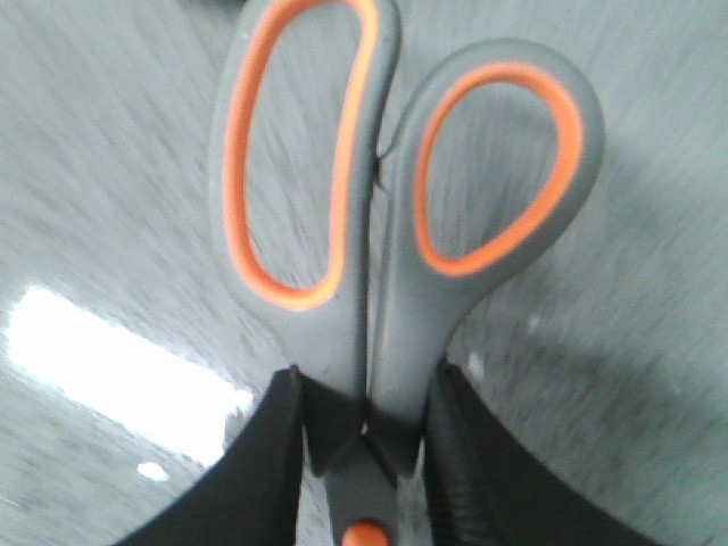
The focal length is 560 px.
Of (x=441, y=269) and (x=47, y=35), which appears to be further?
(x=47, y=35)

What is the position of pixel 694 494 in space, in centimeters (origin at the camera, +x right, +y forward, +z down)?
(10.4, 17.8, 7.4)

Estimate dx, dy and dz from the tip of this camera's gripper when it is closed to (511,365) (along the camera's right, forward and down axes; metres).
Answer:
(0.046, 0.065, 0.002)

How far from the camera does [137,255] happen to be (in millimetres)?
185

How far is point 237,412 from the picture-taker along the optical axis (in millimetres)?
181

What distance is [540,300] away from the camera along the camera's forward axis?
0.605 ft

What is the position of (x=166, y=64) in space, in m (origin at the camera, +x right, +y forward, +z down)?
(-0.068, 0.190, -0.067)

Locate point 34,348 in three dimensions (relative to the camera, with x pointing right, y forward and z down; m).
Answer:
(-0.108, 0.181, 0.028)

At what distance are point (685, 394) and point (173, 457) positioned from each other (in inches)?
6.53

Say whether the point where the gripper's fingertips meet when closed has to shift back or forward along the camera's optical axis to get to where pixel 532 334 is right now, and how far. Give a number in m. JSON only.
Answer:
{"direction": "forward", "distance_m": 0.066}

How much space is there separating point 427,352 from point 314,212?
0.09 m

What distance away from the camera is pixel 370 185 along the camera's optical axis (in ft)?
0.34

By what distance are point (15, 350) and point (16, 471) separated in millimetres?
38

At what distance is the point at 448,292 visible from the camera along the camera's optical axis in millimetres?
105

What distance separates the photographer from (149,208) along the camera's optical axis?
0.611 ft

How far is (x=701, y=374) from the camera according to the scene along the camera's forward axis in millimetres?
182

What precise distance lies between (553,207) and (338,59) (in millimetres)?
113

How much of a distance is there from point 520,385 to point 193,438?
10.7 cm

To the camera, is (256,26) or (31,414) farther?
(31,414)

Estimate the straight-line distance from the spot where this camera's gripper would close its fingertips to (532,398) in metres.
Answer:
0.08

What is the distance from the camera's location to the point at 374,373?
108mm

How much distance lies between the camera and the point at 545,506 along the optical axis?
0.220ft

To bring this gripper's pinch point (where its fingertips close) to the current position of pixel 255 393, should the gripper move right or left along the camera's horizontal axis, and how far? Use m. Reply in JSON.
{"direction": "left", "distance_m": 0.037}

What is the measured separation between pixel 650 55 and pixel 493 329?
10.8cm

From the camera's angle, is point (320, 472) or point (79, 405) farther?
point (79, 405)
